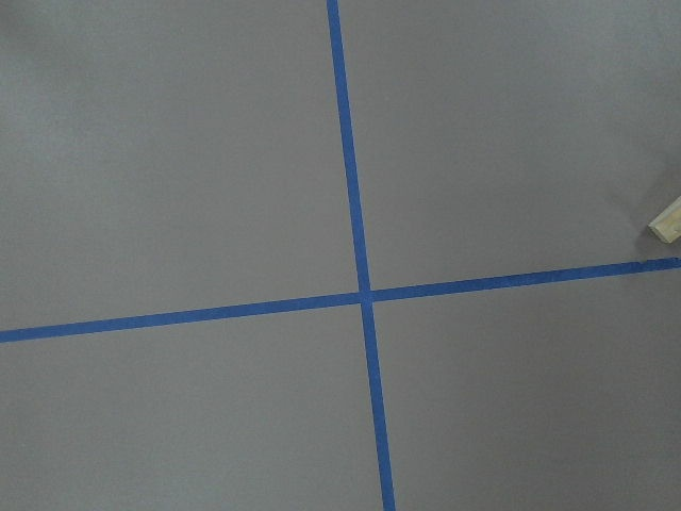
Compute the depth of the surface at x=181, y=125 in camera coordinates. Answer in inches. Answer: around 17 inches
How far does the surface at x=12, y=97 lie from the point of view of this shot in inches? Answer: around 18 inches
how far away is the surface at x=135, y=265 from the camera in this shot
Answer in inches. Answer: around 17 inches
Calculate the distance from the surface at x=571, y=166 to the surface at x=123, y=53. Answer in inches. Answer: around 16 inches
